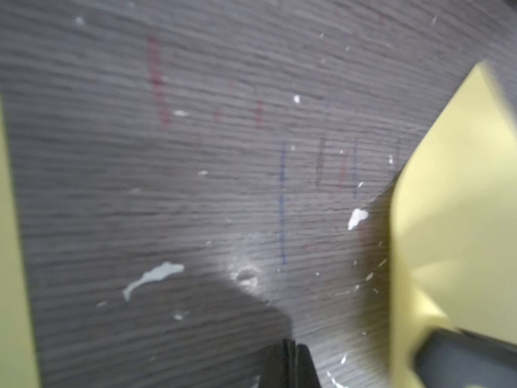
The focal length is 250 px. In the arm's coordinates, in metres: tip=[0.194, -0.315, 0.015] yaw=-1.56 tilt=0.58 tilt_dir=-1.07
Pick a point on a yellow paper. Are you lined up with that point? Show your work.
Yellow paper: pixel (461, 181)
Spot straight below the gripper: (277, 360)
Offset right in the image ≈ 0.091 m
Offset up in the image ≈ 0.061 m
Image right, in the arm's axes = (cos(yaw), sin(yaw)) = (cos(-1.56), sin(-1.56)) = (0.011, -1.000)
Image up, in the arm's axes = (-sin(yaw), cos(yaw)) = (1.000, 0.011)
Move = offset right × image right + offset up × image up = 0.091 × (0.011, -1.000) + 0.061 × (1.000, 0.011) = (0.062, -0.090) m
New position = tip + move = (0.194, -0.315) + (0.062, -0.090) = (0.256, -0.405) m
Length of the move = √(0.062² + (-0.090)²) = 0.109 m
Lined up (within 0.02 m)? 0.109 ≥ 0.02, so no
